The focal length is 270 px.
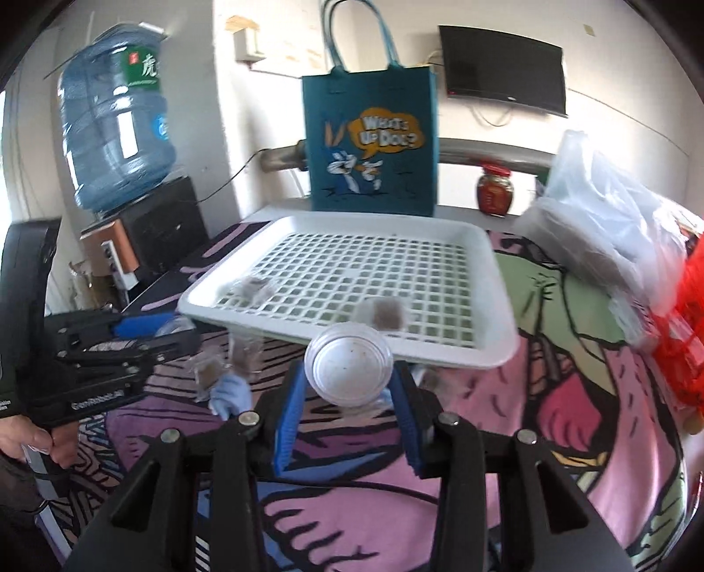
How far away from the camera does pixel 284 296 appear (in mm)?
278

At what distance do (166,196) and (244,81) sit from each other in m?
0.329

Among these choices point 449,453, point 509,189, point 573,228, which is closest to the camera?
point 449,453

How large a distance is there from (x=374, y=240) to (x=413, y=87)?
299 millimetres

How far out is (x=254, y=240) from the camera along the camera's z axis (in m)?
0.355

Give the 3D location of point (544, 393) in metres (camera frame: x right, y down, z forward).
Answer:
(0.152, 0.075, 0.161)

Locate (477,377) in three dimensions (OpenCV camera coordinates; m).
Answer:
(0.100, 0.062, 0.188)

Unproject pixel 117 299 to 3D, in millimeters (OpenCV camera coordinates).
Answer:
(-560, 6, 475)

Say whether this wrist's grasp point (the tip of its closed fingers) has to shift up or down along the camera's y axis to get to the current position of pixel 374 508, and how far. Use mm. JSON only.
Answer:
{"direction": "down", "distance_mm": 84}

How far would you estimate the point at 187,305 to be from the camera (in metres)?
0.238

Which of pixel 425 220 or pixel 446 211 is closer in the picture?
pixel 425 220

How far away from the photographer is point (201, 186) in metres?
0.546

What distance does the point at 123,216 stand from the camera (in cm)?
34.1

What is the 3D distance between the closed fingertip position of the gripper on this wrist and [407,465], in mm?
76

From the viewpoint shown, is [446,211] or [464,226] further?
[446,211]

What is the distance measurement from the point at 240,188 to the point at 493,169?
1.797 ft

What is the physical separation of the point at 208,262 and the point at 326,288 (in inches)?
9.10

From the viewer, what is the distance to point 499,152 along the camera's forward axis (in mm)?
448

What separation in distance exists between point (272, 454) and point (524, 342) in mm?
230

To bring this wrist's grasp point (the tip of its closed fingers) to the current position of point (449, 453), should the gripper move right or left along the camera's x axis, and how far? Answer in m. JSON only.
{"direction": "right", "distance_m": 0.028}

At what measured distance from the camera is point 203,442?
0.223 feet

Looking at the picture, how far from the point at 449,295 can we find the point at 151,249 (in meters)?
0.516

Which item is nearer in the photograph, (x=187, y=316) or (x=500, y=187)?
(x=187, y=316)

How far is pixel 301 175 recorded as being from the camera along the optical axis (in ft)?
2.585

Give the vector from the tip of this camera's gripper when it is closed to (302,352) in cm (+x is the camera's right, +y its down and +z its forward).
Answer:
(-4.1, 1.1, 9.8)

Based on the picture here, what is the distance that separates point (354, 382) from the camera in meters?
0.117

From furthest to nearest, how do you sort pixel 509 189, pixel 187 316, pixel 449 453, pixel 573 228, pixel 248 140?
pixel 248 140 → pixel 509 189 → pixel 573 228 → pixel 187 316 → pixel 449 453
